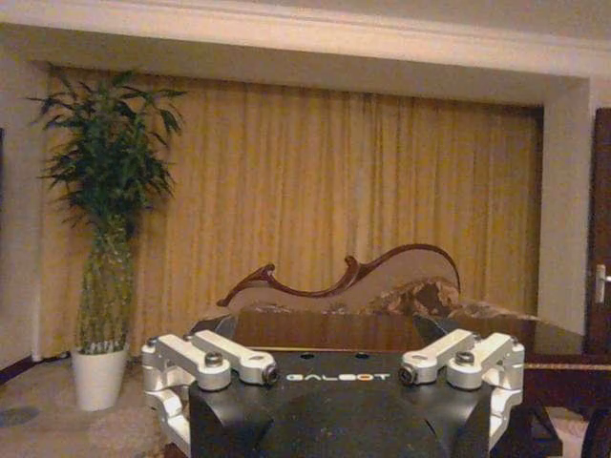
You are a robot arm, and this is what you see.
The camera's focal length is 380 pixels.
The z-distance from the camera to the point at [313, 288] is 3.2 m.
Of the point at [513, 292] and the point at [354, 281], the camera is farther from the point at [513, 292].
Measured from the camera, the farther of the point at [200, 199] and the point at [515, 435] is the point at [200, 199].
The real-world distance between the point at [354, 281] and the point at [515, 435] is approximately 1.4 m.
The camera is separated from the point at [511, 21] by 2.3 m.
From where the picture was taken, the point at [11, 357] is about 2.7 m away.
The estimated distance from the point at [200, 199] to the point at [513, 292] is 2.8 m.
